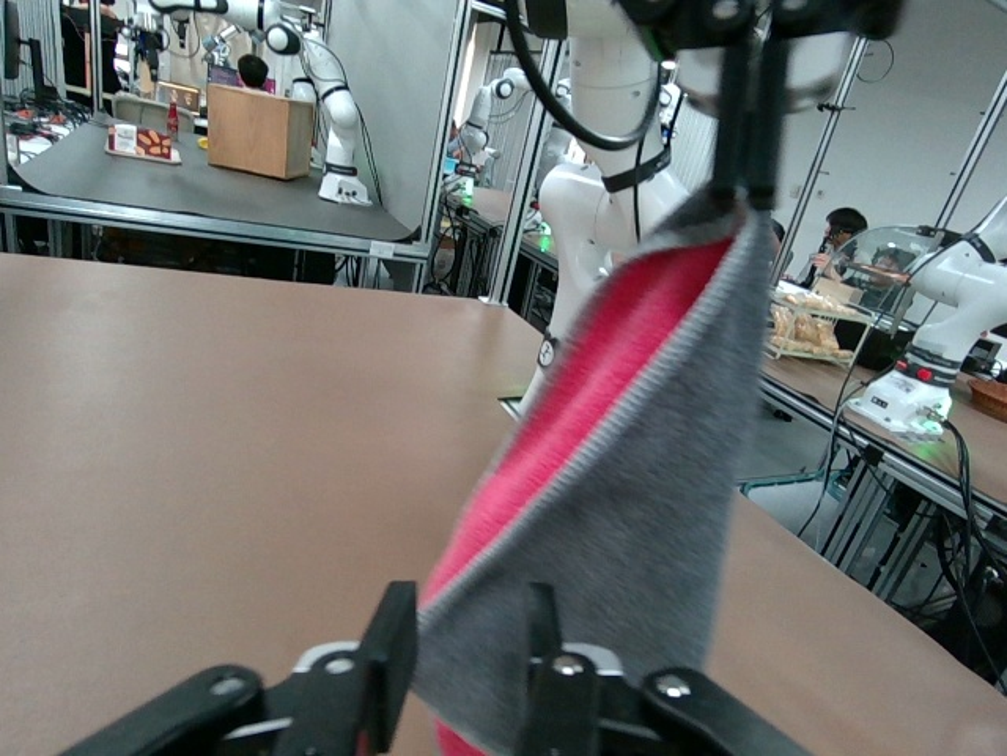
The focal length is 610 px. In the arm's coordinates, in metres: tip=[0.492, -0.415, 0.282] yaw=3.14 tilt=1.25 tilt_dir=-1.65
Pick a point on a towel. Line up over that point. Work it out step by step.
Towel: at (603, 503)
Going straight down, the gripper lands at: (470, 615)
Offset right in the image ≈ 0.030 m
Offset up in the image ≈ 0.012 m
Image right, in the arm's axes = (cos(yaw), sin(yaw)) = (cos(3.14), sin(3.14)) = (-1.000, 0.002)
Image up, in the arm's axes = (-sin(yaw), cos(yaw)) = (-0.002, -1.000)
Move = offset right * image right + offset up * image up = 0.030 * (-1.000, 0.002) + 0.012 * (-0.002, -1.000) = (-0.030, -0.012) m
New position = tip + move = (0.492, -0.415) + (-0.030, -0.012) = (0.462, -0.427) m
Length of the move = sqrt((-0.030)^2 + (-0.012)^2) = 0.032 m
Lined up before the move (within 0.02 m)? 0.032 >= 0.02, so no
